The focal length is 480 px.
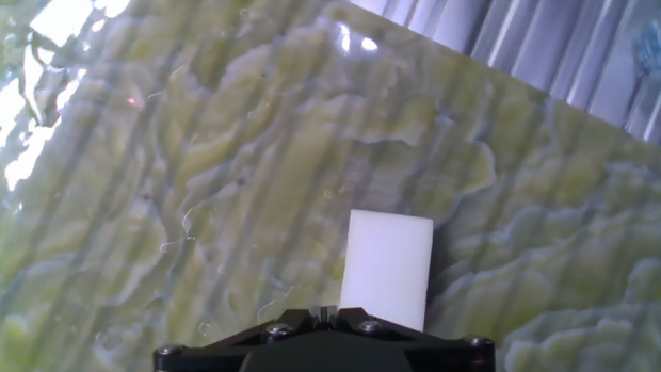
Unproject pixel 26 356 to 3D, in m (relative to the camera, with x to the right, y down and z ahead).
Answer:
(-0.261, 0.146, 0.416)

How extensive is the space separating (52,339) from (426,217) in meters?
0.34

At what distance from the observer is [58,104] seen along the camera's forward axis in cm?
42.1

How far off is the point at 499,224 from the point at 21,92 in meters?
0.44

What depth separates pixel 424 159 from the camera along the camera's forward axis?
43.4 cm

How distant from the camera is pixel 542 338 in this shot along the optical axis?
0.43 metres

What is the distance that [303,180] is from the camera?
1.408ft

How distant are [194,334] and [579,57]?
427mm

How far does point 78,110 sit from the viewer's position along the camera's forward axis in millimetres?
422

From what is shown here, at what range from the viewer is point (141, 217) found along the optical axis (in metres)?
0.42

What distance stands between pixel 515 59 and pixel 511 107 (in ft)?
0.15

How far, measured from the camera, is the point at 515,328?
1.424ft

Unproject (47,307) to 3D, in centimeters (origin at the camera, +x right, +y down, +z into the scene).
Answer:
(-24.3, 10.4, 41.8)

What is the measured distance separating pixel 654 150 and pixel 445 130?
0.20 meters

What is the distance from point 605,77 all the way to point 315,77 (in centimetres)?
26.7

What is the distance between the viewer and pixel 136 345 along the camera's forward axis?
420mm

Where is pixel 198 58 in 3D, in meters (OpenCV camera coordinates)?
(-0.116, -0.113, 0.427)

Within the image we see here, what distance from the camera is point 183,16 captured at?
1.400ft
